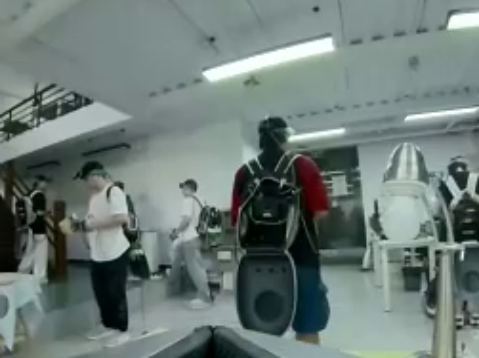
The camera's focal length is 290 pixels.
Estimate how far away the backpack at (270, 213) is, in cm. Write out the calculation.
Physical span ≈ 39.7 cm
Edge pixels: (270, 172), (270, 248)
Apparent span = 248 − 172 = 76 px
Depth = focal length × physical span / apparent span = 290 × 39.7 / 76 = 151.5 cm
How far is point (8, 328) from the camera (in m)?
1.56
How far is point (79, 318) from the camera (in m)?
2.86
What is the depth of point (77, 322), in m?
2.82
